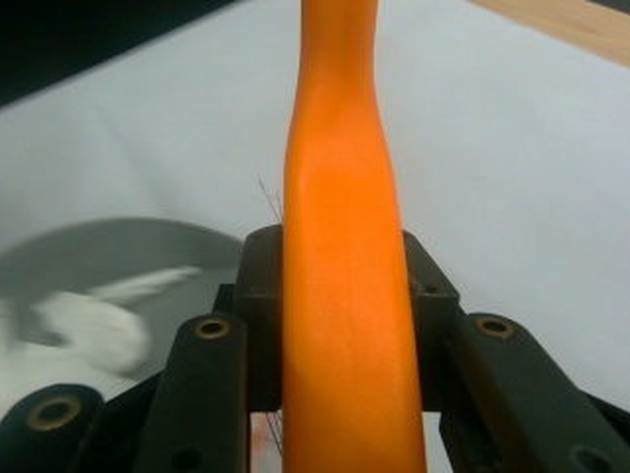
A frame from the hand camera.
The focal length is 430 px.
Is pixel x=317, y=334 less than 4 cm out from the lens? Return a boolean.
False
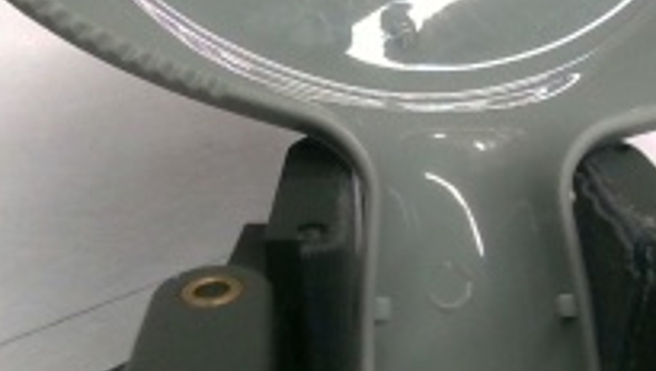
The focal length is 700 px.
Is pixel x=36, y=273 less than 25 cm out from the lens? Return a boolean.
True
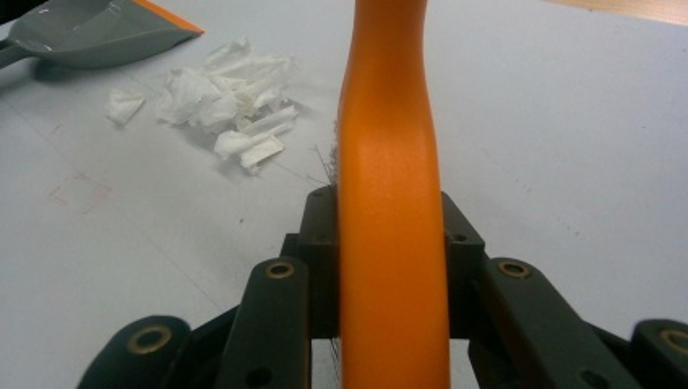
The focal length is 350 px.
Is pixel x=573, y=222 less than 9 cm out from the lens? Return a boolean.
False
